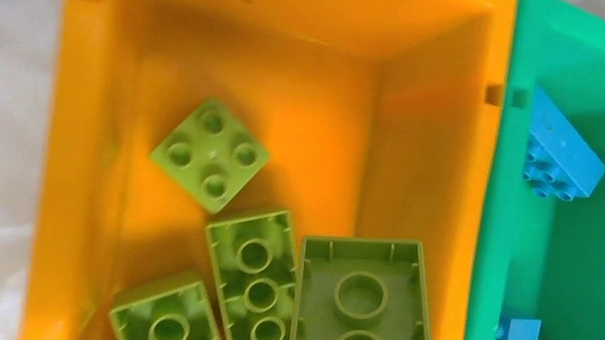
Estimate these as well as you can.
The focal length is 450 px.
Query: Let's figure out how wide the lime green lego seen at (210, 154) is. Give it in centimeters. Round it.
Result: Roughly 3 centimeters
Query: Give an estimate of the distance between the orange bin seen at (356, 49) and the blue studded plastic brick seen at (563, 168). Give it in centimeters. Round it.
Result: Roughly 11 centimeters
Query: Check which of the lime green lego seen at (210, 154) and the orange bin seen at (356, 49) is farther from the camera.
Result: The orange bin
